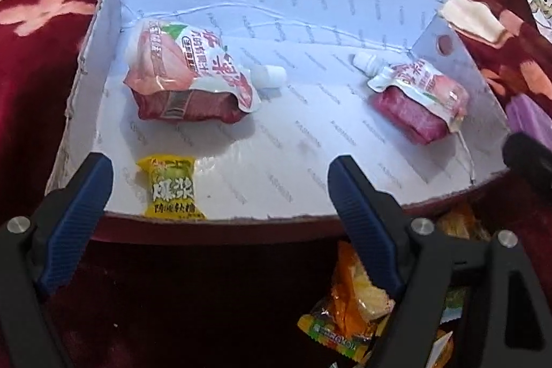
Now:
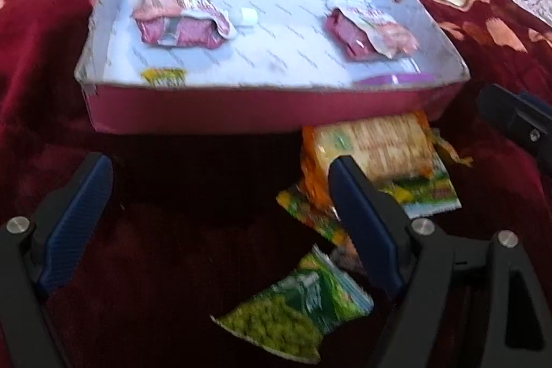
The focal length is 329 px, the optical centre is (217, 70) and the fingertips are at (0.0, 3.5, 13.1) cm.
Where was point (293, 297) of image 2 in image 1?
out of view
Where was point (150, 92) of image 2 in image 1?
[147, 225]
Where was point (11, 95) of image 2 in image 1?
out of view
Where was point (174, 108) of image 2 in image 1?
[179, 233]
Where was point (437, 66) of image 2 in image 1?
[486, 140]
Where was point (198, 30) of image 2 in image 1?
[212, 103]
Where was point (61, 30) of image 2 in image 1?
[39, 90]
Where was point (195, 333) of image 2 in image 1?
out of view
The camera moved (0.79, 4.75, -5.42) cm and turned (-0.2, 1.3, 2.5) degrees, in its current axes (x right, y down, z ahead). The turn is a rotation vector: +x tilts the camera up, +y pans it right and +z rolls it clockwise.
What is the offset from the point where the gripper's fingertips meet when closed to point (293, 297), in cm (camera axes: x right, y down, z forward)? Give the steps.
Match in image 1: out of view, so can't triangulate
Estimated depth ≈ 12.3 cm
Right of the camera ≈ 3.5 cm
Down from the camera ≈ 10.5 cm
Offset = (right, down, depth) - fingertips = (3.5, 10.5, 12.3) - (0.0, 3.5, 13.1) = (3.5, 7.0, -0.8) cm
Is that point where the fingertips would close? no
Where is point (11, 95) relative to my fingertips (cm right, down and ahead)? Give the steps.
Match in image 1: out of view, so can't triangulate
Estimated depth ≈ 17.8 cm
Right of the camera ≈ -13.0 cm
Down from the camera ≈ 1.6 cm
Offset = (right, down, depth) - fingertips = (-13.0, 1.6, 17.8) - (0.0, 3.5, 13.1) = (-13.0, -1.9, 4.7) cm
Is that point where the fingertips would close? no
